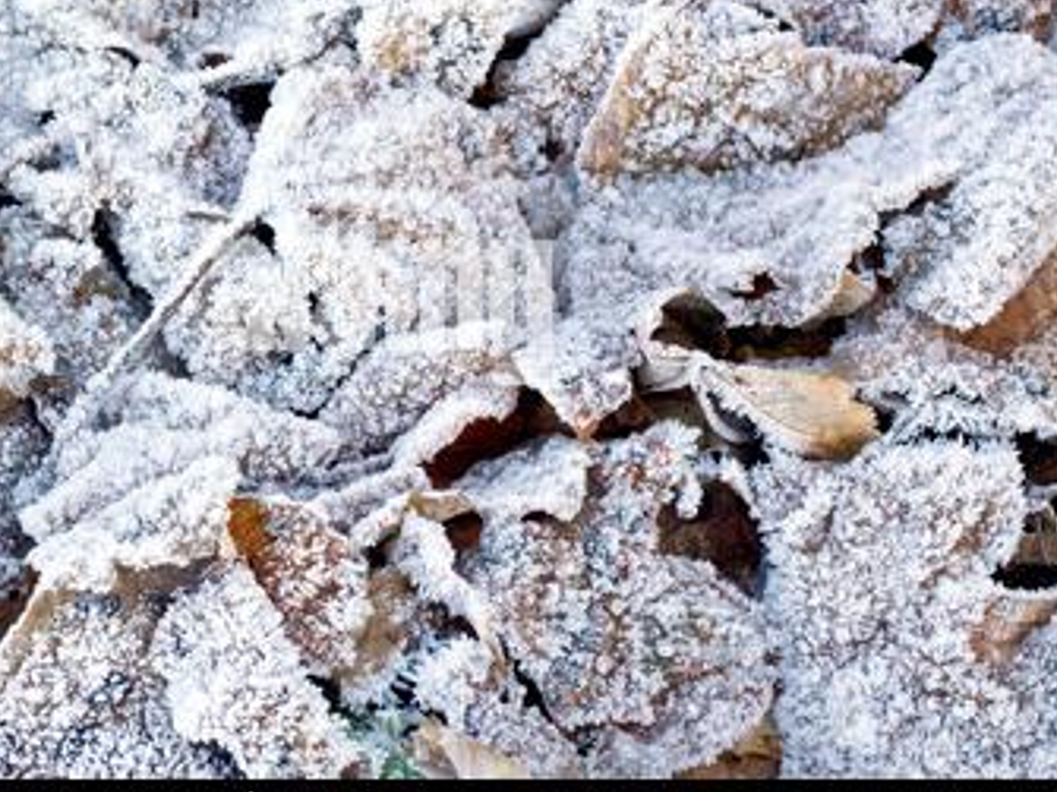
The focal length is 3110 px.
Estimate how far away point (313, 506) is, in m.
0.344
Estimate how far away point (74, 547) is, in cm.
34.0
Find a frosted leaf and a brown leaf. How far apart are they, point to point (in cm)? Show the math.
Frosted leaf: pixel (818, 216), depth ≈ 36.0 cm
Brown leaf: pixel (796, 408), depth ≈ 35.4 cm
Offset in the image plane ≈ 2.2 cm
Depth offset = 36.0 - 35.4 = 0.6 cm
Straight-line distance = sqrt(offset in the image plane^2 + depth offset^2) = sqrt(2.2^2 + 0.6^2) = 2.3 cm
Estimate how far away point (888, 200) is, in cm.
35.8
